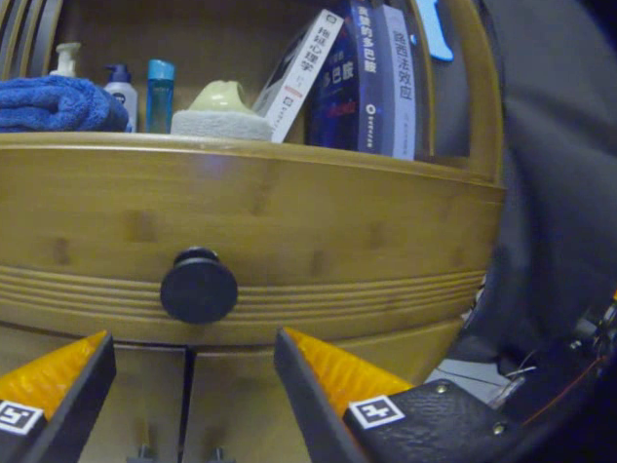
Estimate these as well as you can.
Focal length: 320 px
The folded blue towel at [24, 104] sits 0.154 m from the camera.
When the pump bottle at [66, 59] and the scrub brush at [221, 112] are compared by distance to the camera, the closer is the scrub brush.
The estimated depth of the blue tube at [160, 95] from the camera is 0.369 m.
